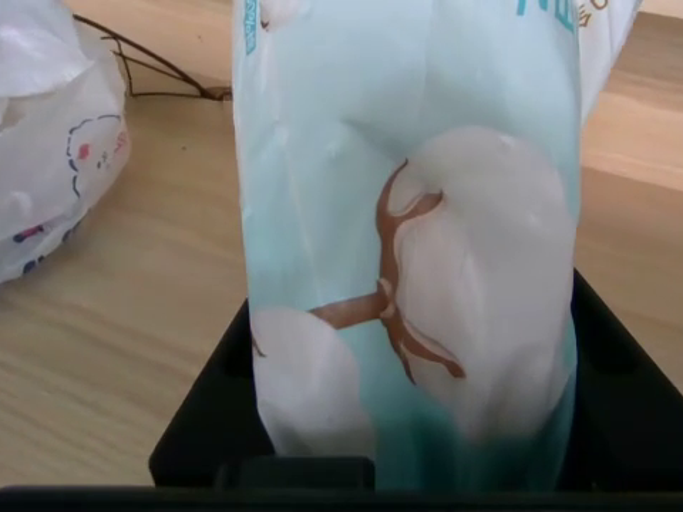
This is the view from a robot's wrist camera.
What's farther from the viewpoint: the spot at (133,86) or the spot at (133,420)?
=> spot at (133,86)
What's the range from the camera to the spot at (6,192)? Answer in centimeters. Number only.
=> 28.0
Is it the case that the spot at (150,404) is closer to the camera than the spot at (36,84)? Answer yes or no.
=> Yes.
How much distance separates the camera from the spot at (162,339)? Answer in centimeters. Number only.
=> 25.6
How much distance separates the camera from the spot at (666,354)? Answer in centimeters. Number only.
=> 27.8
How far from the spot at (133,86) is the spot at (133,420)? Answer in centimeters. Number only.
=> 40.9
